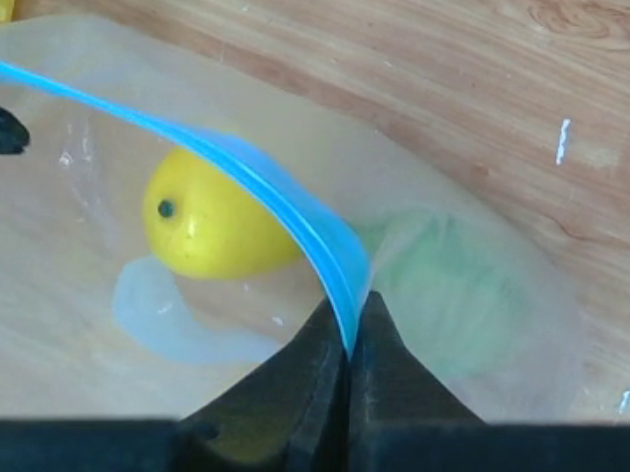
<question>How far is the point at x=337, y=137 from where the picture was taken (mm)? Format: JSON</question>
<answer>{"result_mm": 387}</answer>
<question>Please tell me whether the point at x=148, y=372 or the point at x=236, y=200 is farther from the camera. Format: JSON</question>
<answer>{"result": "point at x=148, y=372"}</answer>
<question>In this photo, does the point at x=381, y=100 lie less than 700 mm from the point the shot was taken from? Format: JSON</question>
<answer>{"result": true}</answer>
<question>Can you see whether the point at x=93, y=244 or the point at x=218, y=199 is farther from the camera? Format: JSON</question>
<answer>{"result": "point at x=93, y=244"}</answer>
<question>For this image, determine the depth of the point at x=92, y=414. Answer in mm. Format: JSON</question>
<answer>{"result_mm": 399}</answer>
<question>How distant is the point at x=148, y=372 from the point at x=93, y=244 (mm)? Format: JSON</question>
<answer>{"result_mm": 81}</answer>
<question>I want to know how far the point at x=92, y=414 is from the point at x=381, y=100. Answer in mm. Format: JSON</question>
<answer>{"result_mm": 241}</answer>
